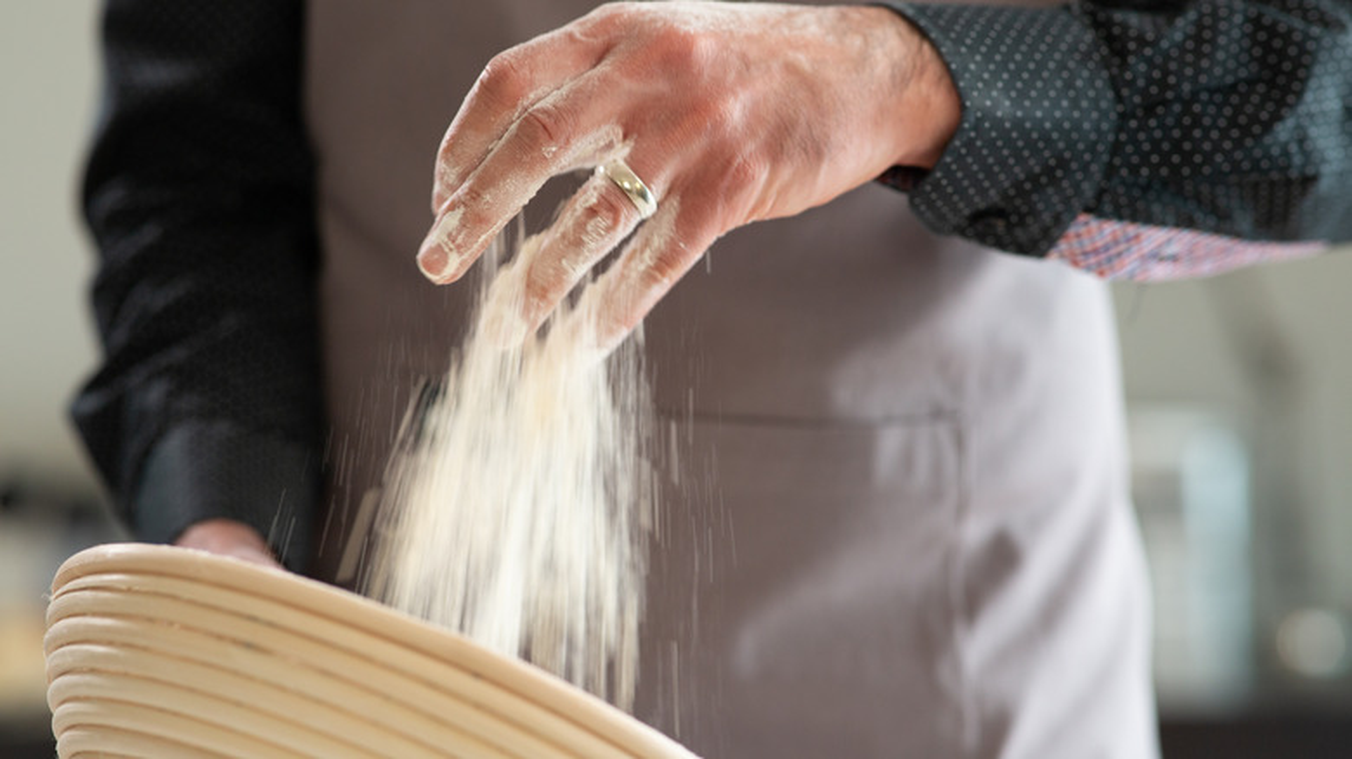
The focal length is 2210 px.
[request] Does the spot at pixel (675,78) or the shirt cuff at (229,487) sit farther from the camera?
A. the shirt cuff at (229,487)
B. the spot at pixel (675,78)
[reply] A
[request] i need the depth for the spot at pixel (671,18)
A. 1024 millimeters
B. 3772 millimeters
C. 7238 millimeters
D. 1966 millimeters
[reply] A
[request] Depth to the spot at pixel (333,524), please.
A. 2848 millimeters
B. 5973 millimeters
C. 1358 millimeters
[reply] C
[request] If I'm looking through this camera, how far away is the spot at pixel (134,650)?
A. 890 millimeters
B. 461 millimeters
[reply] A
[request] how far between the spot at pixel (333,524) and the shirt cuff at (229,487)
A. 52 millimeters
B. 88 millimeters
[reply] B
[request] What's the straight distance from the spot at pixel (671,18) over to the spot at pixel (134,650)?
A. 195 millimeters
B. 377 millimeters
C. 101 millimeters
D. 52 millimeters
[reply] B
